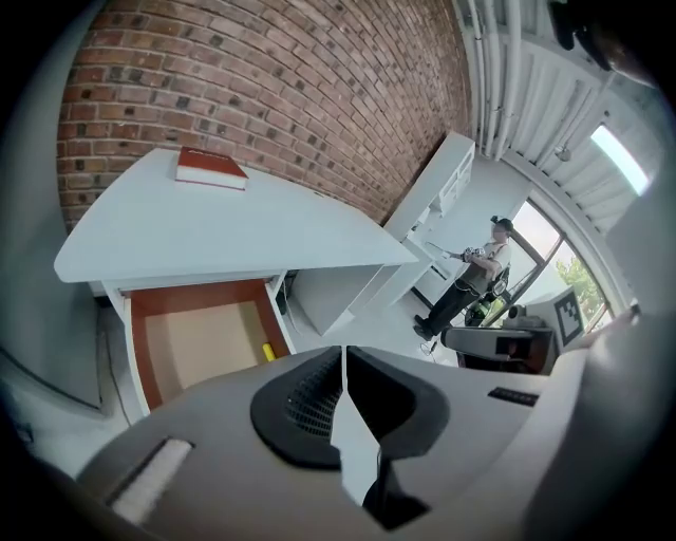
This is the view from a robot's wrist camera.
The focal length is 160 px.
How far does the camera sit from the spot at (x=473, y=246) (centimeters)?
203.6 cm
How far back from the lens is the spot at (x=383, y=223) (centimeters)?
170.5 cm
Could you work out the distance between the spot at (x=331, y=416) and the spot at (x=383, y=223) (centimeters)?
179.9 cm
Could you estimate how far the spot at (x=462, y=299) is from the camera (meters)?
1.431 m
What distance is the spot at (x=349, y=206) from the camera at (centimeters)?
106.8 cm
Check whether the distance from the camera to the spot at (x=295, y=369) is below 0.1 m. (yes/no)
yes
